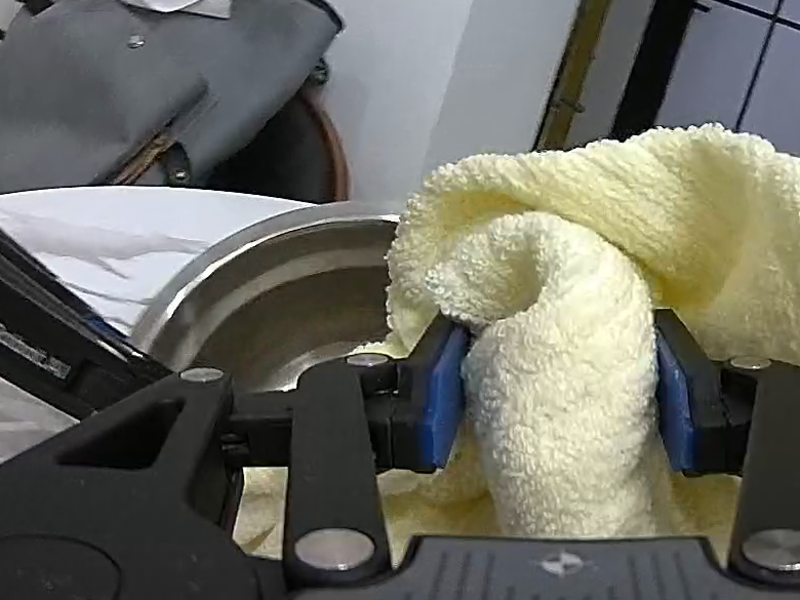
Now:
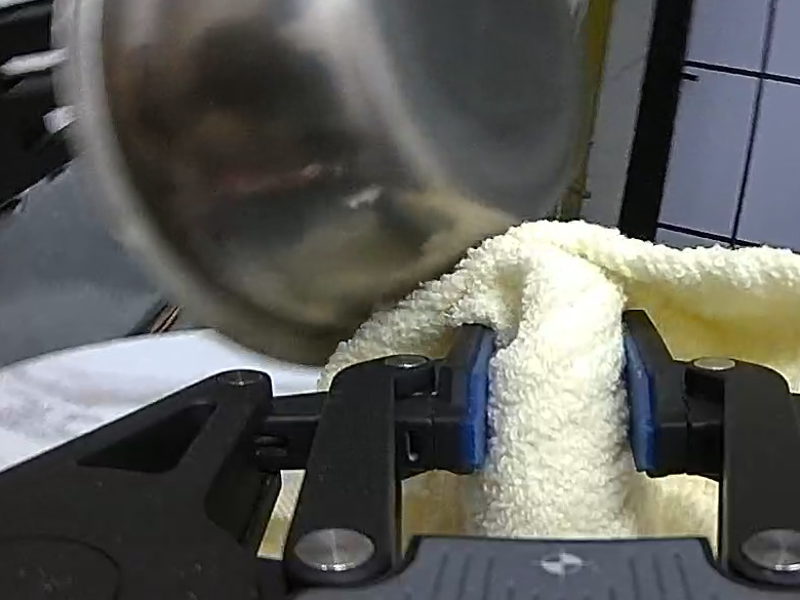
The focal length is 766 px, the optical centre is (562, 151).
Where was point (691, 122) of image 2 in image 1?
[696, 53]
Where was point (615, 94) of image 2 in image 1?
[623, 13]
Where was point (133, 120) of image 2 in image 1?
moved
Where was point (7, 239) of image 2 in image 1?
out of view
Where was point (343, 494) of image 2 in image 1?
on the gripper
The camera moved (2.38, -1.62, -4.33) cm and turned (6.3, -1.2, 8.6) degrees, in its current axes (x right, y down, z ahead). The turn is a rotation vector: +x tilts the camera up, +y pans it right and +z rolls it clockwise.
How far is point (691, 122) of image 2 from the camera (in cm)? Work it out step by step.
Same point in image 1: (696, 53)
Lens distortion: small
Corrected for the turn = (696, 53) rotated by (-6.3, 1.2, -8.6) degrees = (701, 117)
Parallax in x = 701 − 691 = 10 px
Pixels from centre = 701 − 562 = 139 px
Depth = (focal length × move right − pixels from centre × move ahead) ÷ parallax = (766 × 2.38 − 139 × (-4.33)) ÷ 10 = (1823.08 − (-601.87)) ÷ 10 = 2424.95 ÷ 10 = 242.5 cm
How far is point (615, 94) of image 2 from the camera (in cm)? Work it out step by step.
Same point in image 1: (623, 13)
Lens distortion: small
Corrected for the turn = (623, 13) rotated by (-6.3, 1.2, -8.6) degrees = (623, 90)
Parallax in x = 623 − 615 = 8 px, too small to triangulate
Depth by eye ≈ 248.3 cm
